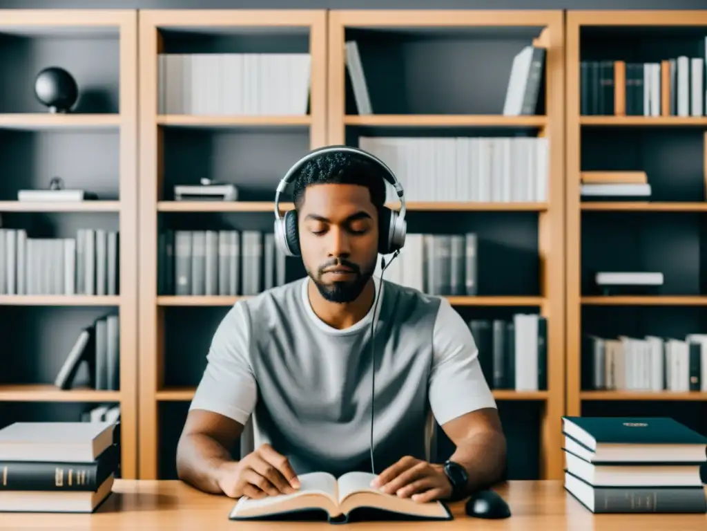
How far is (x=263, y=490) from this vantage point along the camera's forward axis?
3.69ft

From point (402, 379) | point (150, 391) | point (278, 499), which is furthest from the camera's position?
point (150, 391)

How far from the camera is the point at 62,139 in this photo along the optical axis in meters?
2.86

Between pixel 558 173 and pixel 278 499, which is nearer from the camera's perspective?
pixel 278 499

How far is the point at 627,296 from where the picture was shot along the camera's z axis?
2609 millimetres

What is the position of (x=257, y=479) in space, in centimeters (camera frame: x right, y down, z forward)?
(-16, 35, 113)

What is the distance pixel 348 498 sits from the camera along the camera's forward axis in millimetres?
1065

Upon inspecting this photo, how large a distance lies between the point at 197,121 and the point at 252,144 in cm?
35

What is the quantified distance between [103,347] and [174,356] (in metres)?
0.34

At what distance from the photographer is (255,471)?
44.9 inches

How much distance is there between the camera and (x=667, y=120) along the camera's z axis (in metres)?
2.57

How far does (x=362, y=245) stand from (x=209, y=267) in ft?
4.05

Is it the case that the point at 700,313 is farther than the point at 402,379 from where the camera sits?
Yes

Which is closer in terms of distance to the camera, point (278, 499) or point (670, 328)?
point (278, 499)

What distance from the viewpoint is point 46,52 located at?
9.37 ft

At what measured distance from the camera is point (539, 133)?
2.72 m

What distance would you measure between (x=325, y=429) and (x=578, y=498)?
21.7 inches

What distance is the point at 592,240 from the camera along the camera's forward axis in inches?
113

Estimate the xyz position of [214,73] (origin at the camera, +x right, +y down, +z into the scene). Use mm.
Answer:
(-525, -723, 2600)

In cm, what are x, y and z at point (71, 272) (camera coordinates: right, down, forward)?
(-107, 3, 260)

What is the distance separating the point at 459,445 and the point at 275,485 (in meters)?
0.42

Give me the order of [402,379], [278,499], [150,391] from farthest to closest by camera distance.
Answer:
[150,391] > [402,379] > [278,499]

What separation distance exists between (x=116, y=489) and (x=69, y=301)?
147 centimetres
